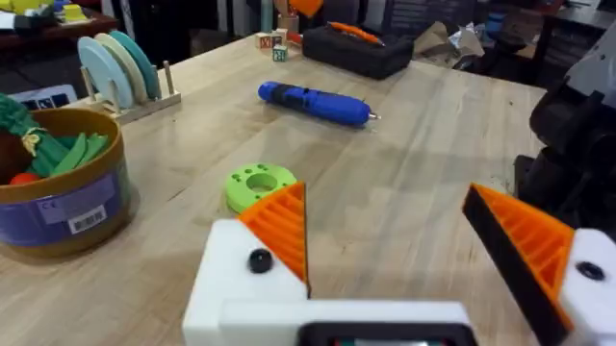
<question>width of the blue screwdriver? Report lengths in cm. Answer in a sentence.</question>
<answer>It measures about 4.0 cm.</answer>
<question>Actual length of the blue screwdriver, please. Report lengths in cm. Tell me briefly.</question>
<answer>Looks like 22.2 cm.</answer>
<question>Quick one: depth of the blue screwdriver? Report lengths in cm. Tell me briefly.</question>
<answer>57.9 cm from the camera.</answer>
